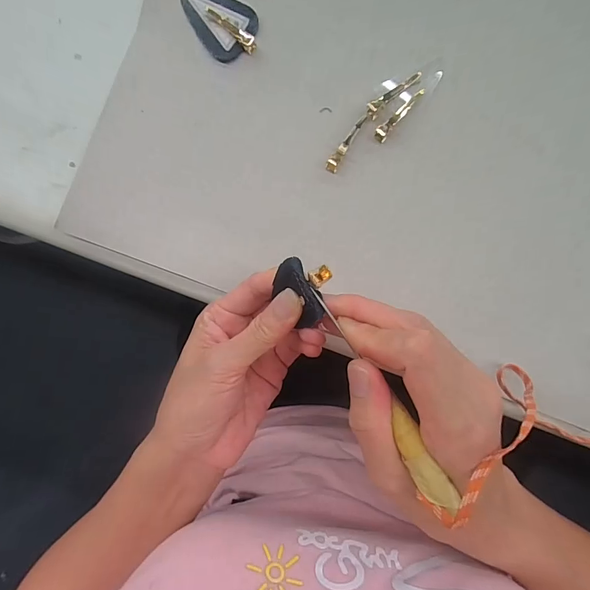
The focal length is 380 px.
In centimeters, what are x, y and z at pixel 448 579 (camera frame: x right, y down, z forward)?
(8.4, 15.6, 20.7)

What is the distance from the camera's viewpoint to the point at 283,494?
1.016 feet

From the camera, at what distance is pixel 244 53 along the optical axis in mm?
268

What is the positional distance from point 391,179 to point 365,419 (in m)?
0.17

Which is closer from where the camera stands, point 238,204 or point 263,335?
point 263,335

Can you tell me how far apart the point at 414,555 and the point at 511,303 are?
0.17 meters

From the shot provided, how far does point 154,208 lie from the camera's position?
0.884 feet

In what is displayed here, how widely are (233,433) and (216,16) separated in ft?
0.92

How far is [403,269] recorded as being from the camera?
260mm

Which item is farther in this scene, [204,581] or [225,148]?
[225,148]

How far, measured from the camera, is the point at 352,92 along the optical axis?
263 millimetres

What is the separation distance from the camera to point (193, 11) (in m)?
0.27

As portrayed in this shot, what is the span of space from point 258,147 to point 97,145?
11.5cm

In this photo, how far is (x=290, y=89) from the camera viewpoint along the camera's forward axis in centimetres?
26.9

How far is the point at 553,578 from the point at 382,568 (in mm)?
95

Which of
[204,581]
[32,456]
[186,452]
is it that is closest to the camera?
[204,581]

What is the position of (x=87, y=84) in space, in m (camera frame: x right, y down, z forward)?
(-0.152, -0.154, 0.276)

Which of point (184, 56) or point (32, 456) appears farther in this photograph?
point (32, 456)

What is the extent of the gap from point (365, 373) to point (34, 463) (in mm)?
1678

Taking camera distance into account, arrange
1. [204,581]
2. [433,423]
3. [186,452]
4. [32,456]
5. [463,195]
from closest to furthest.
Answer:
[433,423] → [204,581] → [186,452] → [463,195] → [32,456]

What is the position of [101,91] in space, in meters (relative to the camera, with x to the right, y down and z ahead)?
(-0.141, -0.148, 0.274)

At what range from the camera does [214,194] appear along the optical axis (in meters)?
0.27

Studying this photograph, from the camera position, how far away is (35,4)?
0.28 meters
